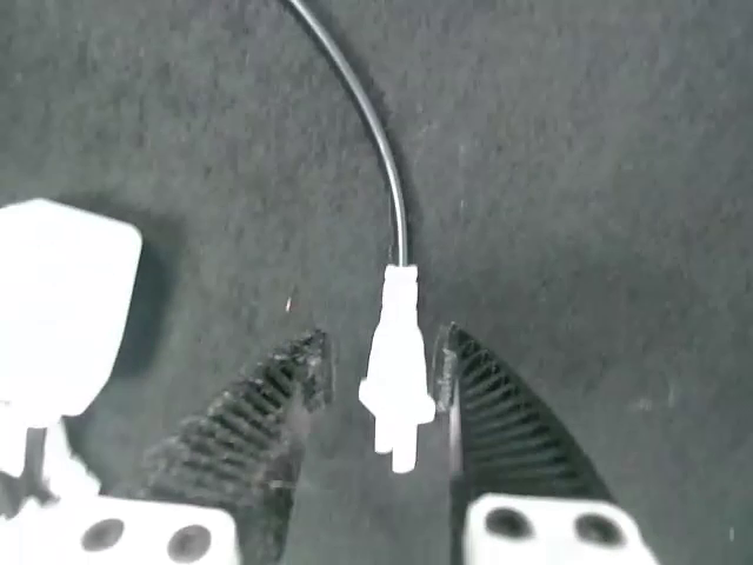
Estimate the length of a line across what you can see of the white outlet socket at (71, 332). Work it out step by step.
True size ≈ 5.2 cm
Endpoints: (71, 207), (71, 416)
Size in the image = 416 − 207 = 209 px
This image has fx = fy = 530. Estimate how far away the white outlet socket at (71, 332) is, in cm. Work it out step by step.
Distance from the camera = focal length × true size / size in the image = 530 × 5.2 / 209 = 13.2 cm
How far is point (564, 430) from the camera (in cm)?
9.6
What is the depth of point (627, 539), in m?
0.07
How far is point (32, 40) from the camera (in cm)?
12.5
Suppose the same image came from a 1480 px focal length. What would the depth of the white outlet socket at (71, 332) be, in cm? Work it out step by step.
Distance from the camera = focal length × true size / size in the image = 1480 × 5.2 / 209 = 36.8 cm
